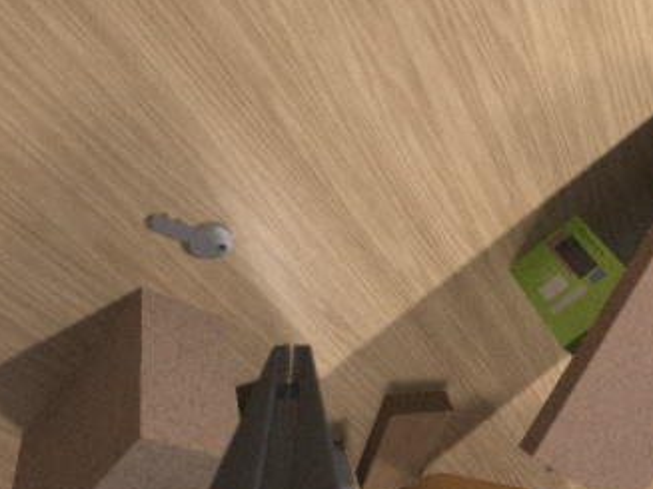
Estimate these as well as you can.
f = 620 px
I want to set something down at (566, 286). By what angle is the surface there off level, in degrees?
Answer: 90 deg
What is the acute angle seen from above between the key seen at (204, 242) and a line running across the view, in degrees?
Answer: 27 deg
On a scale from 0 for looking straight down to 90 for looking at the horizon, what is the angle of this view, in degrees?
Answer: 41 deg
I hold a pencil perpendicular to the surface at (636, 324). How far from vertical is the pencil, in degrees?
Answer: 25 deg
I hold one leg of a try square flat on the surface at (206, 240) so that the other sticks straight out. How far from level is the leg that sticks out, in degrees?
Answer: 90 deg
